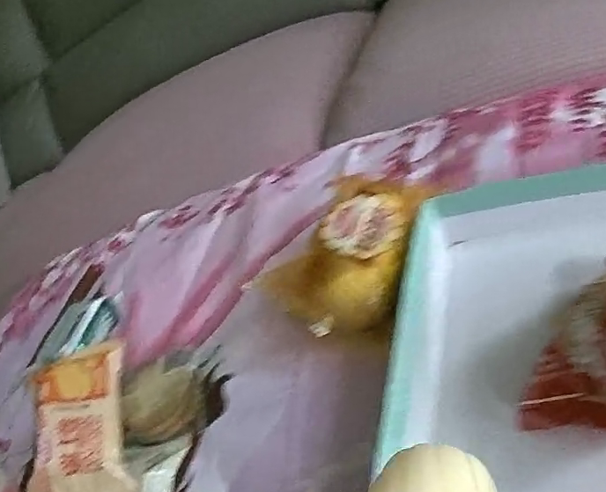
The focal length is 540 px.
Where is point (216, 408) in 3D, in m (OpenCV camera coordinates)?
(-0.047, 0.084, 0.274)

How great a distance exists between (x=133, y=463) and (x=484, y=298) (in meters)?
0.194

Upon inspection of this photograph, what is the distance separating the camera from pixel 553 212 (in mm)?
244

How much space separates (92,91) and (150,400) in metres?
1.045

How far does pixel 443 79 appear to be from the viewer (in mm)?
447

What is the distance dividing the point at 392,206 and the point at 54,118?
3.972 ft

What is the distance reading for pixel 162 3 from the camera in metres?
1.019

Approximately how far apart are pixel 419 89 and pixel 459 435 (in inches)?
13.46

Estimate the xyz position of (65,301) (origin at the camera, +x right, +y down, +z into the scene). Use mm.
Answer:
(-224, 41, 474)

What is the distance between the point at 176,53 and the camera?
1016 millimetres

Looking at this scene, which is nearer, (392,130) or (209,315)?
(209,315)

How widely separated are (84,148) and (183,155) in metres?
0.459

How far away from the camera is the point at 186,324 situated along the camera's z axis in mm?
349

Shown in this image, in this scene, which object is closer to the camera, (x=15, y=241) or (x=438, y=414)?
(x=438, y=414)

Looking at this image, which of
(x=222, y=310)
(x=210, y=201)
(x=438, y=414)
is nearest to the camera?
(x=438, y=414)

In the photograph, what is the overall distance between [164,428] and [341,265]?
0.128m

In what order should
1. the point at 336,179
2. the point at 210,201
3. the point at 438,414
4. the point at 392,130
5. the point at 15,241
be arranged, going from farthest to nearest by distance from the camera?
the point at 15,241
the point at 210,201
the point at 392,130
the point at 336,179
the point at 438,414

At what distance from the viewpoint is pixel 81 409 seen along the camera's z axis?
25.3cm

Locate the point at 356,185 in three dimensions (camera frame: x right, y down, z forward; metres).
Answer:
(0.027, -0.032, 0.279)

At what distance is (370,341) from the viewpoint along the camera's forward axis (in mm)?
251

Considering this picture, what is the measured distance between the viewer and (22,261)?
73.2cm

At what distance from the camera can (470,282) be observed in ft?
0.816

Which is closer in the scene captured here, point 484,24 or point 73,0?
point 484,24
